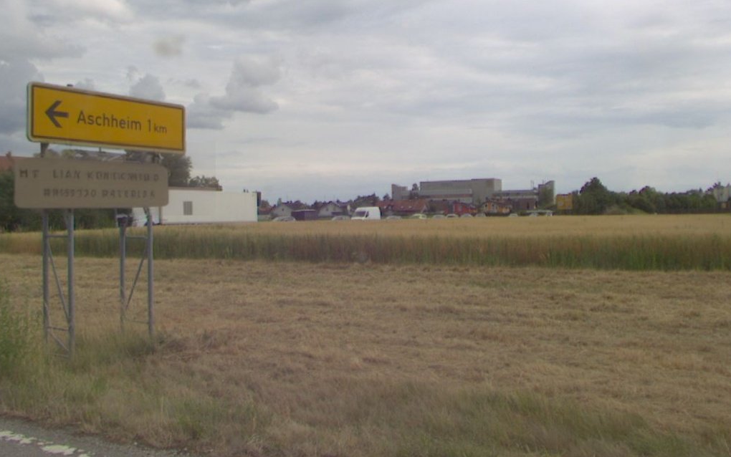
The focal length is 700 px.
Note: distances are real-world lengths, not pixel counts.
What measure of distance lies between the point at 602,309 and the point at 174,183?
22.8ft

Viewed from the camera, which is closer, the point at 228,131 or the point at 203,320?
the point at 228,131

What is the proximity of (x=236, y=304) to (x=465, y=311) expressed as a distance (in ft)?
13.7

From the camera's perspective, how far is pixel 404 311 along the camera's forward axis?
1180 cm

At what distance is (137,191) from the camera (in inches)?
323

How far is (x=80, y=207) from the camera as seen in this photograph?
26.0 feet

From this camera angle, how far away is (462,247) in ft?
69.9

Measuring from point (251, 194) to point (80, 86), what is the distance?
6187 centimetres

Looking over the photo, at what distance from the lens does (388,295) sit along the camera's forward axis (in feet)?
43.1

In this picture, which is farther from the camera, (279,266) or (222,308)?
(279,266)

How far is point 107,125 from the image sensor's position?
785cm

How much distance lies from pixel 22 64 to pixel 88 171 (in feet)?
4.17

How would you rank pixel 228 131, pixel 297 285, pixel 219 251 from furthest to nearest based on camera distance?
pixel 219 251
pixel 297 285
pixel 228 131

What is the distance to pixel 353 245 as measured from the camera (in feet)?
75.6

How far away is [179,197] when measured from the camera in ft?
28.7

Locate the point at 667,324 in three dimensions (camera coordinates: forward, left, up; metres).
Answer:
(10.04, -4.19, -1.27)

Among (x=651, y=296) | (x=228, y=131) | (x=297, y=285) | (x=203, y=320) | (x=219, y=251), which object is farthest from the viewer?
(x=219, y=251)

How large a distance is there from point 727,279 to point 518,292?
608cm

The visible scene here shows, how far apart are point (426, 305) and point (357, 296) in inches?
65.8

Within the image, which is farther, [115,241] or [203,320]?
[115,241]

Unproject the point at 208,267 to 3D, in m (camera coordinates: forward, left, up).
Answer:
(20.41, 4.58, -1.08)

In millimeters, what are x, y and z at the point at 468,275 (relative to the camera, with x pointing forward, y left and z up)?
(17442, -2501, -1100)

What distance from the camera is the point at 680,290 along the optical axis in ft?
47.2
